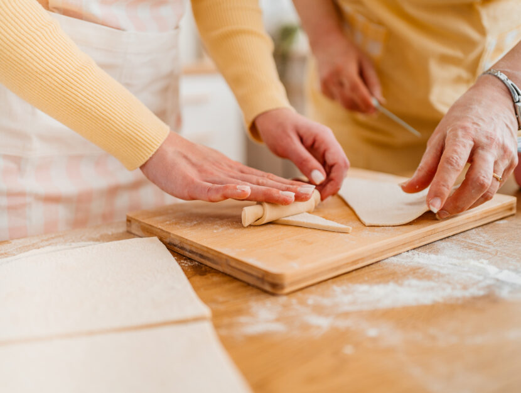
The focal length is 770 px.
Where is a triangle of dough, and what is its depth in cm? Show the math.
Position in the image: (382, 202)
Edge pixels: (338, 192), (428, 210)
Span in the image = sqrt((428 - 338)^2 + (210 - 192)^2) = 92 px
Actual span ≈ 9.9 cm
Distance from the camera = focal length * actual span / span in the image = 770 * 9.9 / 92 = 82.9 cm
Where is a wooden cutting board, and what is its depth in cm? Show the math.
Position in the image: (296, 244)
Edge pixels: (133, 232), (513, 213)
Span in the image = sqrt((513 - 133)^2 + (232 - 213)^2) = 380 px
Actual span ≈ 35.7 cm
Distance from the camera = focal length * actual span / span in the image = 770 * 35.7 / 380 = 72.3 cm
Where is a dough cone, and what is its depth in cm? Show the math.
Position in the image: (277, 210)
Edge pixels: (242, 218), (319, 201)
Span in the image = sqrt((319 - 242)^2 + (218 - 201)^2) = 79 px
Actual span ≈ 7.8 cm
Distance from the camera = focal length * actual span / span in the image = 770 * 7.8 / 79 = 76.0 cm
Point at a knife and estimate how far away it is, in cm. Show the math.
Position in the image: (395, 117)
Edge pixels: (372, 100), (420, 136)
Span in the image = sqrt((420 - 372)^2 + (136 - 100)^2) = 60 px
Actual span ≈ 8.0 cm
Distance from the camera = focal length * actual span / span in the image = 770 * 8.0 / 60 = 102.7 cm
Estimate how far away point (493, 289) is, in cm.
64.9
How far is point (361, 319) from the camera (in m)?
0.606
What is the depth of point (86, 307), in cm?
61.4
